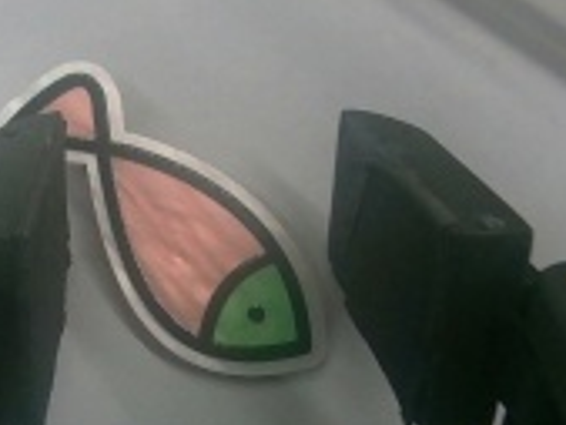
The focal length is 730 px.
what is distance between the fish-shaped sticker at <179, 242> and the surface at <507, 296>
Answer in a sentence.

As the crow flies, the fish-shaped sticker at <179, 242> to the surface at <507, 296> is 5.0 cm.

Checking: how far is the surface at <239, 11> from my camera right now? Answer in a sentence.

The distance between the lens and the surface at <239, 11> is 13.0 cm.

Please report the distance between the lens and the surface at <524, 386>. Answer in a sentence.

From the lens, the surface at <524, 386> is about 7.3 cm away.

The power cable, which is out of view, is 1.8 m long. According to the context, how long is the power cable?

The power cable is 1.8 m long.

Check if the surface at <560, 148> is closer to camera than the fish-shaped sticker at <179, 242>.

no

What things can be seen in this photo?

A fish-shaped cutout and two dark gripper fingers

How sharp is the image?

The image is somewhat blurry and low in resolution.

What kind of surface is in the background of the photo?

A plain grey surface

